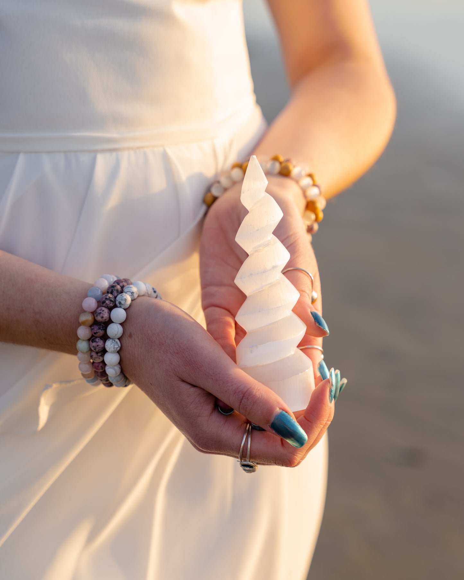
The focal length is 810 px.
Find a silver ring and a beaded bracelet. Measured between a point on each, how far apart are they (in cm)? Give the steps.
Silver ring: pixel (248, 463), depth ~ 41.1 cm
Beaded bracelet: pixel (277, 169), depth ~ 53.6 cm
Difference in the image plane ~ 16.9 cm
Depth difference = 53.6 - 41.1 = 12.5 cm
Total distance = sqrt(difference in the image plane**2 + depth difference**2) = sqrt(16.9**2 + 12.5**2) = 21.0 cm
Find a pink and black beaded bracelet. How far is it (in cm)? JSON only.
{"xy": [106, 330], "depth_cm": 43.1}
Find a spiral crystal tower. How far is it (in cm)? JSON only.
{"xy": [269, 300], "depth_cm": 42.3}
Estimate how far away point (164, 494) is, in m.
0.498
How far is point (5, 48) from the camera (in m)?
0.453
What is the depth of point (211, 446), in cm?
41.5
